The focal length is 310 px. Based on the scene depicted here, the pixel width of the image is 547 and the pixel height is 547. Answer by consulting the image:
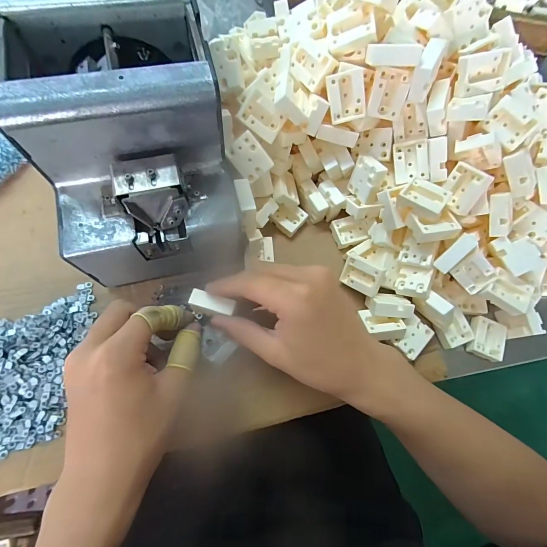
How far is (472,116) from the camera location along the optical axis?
241 mm

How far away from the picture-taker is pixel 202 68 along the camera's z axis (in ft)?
0.617

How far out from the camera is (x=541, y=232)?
0.282 meters

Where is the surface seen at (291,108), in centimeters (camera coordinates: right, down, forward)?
(1.4, -13.2, 24.8)

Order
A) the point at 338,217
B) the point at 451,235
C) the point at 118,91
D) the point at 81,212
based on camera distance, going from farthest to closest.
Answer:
the point at 338,217, the point at 451,235, the point at 81,212, the point at 118,91

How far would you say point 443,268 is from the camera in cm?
26.2

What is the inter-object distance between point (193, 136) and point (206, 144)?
0.012m

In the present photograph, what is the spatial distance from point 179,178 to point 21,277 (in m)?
0.191

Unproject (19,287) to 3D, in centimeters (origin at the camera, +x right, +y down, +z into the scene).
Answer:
(-22.7, 1.3, 27.9)

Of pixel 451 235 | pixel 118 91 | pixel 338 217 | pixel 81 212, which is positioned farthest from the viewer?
pixel 338 217

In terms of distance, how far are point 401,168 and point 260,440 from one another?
0.351 meters

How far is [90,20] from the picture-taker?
0.676 feet

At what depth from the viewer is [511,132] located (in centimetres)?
25.4

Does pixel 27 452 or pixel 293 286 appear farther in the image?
pixel 27 452

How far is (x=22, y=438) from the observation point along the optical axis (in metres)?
0.235

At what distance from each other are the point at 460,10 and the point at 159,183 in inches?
10.51

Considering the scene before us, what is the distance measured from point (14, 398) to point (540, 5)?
2.482 feet

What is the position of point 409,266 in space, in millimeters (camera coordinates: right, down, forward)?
(126, -7, 289)

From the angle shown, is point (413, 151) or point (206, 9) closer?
point (413, 151)

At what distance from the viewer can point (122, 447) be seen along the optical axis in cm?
18.1

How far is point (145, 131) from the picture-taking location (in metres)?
0.200

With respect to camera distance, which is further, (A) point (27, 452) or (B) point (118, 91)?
(A) point (27, 452)

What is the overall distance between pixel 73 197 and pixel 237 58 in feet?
0.542
